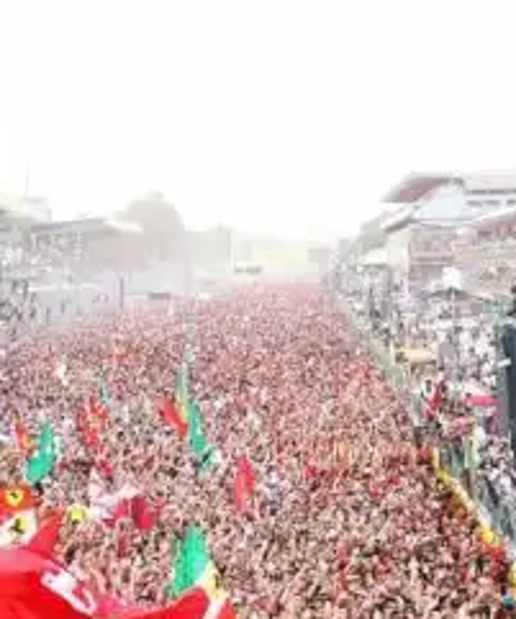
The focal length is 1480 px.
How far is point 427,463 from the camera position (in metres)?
23.5

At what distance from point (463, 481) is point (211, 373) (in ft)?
62.6

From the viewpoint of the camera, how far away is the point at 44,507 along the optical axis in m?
18.7

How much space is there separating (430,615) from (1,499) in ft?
17.5

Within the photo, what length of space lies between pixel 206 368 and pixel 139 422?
39.5 feet

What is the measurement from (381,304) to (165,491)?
50849mm

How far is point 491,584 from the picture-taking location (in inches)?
578

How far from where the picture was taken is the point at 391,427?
26939 mm

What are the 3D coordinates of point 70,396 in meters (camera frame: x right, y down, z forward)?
(-4.10, 1.94, 33.04)

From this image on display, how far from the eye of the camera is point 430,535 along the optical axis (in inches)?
667

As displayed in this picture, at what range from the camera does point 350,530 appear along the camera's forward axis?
16.9m

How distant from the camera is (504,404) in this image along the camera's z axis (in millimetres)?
20131

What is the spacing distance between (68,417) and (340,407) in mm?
5403

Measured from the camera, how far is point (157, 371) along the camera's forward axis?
40.0 metres

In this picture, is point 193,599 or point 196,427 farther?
point 196,427

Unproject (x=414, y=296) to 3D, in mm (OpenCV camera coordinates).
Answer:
(7654, -644, 72637)

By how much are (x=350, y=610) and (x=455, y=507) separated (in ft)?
24.9

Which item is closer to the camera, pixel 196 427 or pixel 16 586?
pixel 16 586

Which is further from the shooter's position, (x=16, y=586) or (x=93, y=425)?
(x=93, y=425)

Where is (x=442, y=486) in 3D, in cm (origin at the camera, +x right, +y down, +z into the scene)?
(277, 265, 2205)

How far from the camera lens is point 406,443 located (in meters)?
25.1
